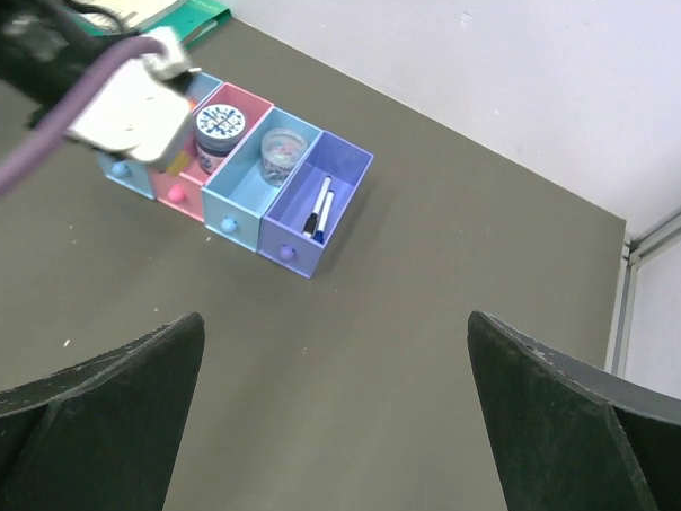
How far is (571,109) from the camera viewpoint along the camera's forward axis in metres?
0.637

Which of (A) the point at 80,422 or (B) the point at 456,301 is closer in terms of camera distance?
(A) the point at 80,422

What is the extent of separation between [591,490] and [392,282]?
0.489 meters

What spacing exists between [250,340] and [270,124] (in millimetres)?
283

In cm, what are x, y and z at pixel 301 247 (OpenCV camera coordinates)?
(-4.3, -0.9, 49.4)

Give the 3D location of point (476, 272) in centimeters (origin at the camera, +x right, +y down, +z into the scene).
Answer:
(18.5, 2.3, 59.9)

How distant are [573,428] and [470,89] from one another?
686 millimetres

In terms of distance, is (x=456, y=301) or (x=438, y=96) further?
(x=438, y=96)

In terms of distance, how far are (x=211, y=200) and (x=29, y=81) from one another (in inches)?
9.49

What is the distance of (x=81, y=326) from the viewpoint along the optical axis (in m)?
0.461

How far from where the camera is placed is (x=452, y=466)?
0.462m

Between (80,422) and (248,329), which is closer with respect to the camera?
(80,422)

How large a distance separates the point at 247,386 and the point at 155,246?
0.201 metres

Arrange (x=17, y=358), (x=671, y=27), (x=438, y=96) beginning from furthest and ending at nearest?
(x=438, y=96)
(x=671, y=27)
(x=17, y=358)

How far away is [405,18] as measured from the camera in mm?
650

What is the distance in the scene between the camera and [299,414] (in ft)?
1.502

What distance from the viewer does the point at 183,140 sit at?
0.822 ft

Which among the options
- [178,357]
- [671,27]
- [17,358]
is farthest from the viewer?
[671,27]

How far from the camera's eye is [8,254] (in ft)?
1.589

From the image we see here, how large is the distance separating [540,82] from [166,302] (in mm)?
584

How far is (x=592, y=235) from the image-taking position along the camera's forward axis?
682mm

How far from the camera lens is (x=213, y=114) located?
54.9 cm

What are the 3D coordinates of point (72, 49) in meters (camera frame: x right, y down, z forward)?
(-0.158, -0.121, 0.260)
